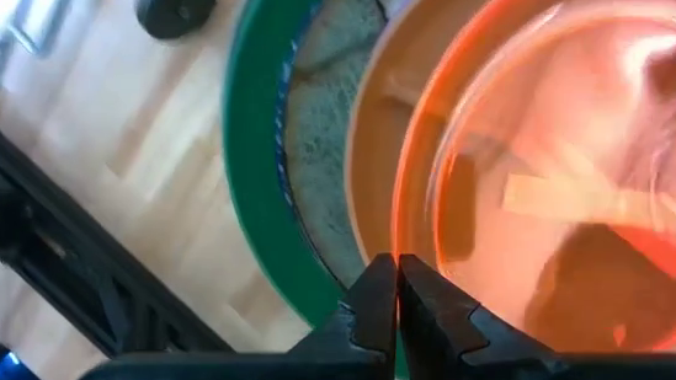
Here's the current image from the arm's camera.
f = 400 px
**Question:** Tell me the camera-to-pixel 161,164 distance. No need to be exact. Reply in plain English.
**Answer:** The z-distance from the camera to pixel 161,164 is 277 mm.

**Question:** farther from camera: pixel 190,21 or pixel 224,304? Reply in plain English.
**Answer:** Of pixel 190,21 and pixel 224,304, the one with the larger depth is pixel 224,304.

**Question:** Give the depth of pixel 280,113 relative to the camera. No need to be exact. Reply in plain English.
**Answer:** Looking through the camera, pixel 280,113 is about 210 mm away.

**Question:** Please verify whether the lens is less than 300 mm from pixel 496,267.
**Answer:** Yep

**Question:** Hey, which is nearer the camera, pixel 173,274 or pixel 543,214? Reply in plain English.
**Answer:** Looking at pixel 173,274 and pixel 543,214, the camera sits closer to pixel 543,214.

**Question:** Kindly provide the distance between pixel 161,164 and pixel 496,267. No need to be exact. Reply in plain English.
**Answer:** Measured in 3D, the distance from pixel 161,164 to pixel 496,267 is 228 mm.

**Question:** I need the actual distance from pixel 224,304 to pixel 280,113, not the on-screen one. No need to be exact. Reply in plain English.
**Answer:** Pixel 224,304 and pixel 280,113 are 158 mm apart.

